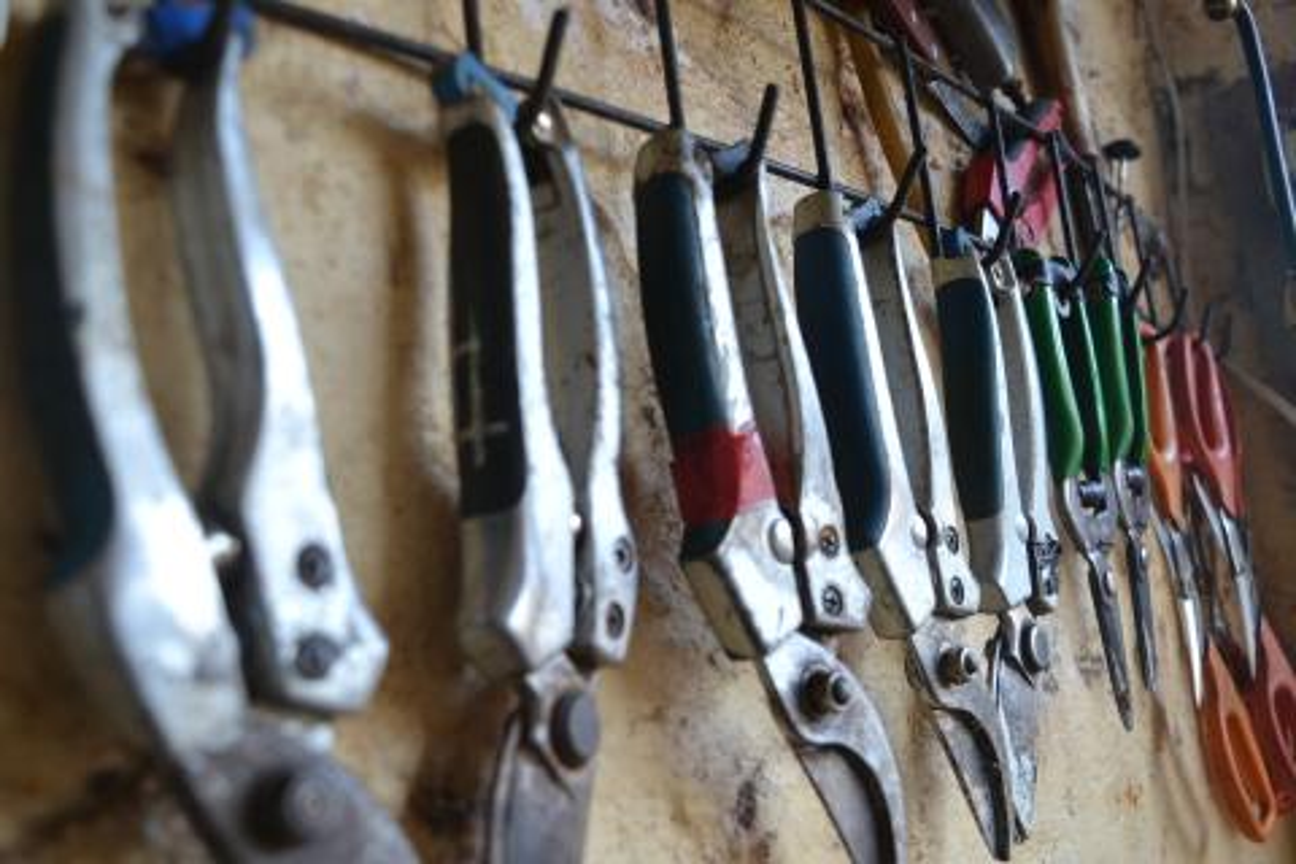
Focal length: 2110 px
1. What's the z-distance of the pruning shear near [1000, 484] from the camera?
0.654 m
2. What's the z-distance of the green rubber grip near [1051, 371] from the camera?
0.735 m
3. What's the z-distance of the tool handle grip near [697, 355] from the camera?
0.536 m
4. What's the z-distance of the point at [274, 490] from the camera?
0.447 m
5. What's the z-distance of the point at [376, 139] from the camera?
0.520 m
6. What's the z-distance of the point at [355, 322] from the camera?
0.504 m
7. Estimate the distance from the camera to the point at [584, 382].
0.517 m
